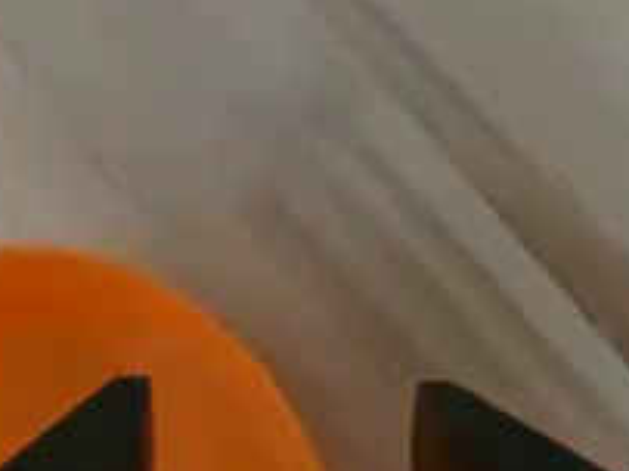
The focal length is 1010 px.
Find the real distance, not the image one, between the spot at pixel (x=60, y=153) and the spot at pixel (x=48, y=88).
Approximately 1.5 cm.

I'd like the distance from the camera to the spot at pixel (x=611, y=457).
Roughly 20.3 cm.

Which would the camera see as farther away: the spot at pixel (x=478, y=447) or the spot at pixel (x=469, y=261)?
It would be the spot at pixel (x=469, y=261).

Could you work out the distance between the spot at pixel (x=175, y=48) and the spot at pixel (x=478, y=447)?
Just about 15.1 cm.

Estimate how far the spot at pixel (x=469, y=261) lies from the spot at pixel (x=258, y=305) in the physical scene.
Just about 4.5 cm.

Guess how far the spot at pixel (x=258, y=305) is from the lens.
21.5 cm.

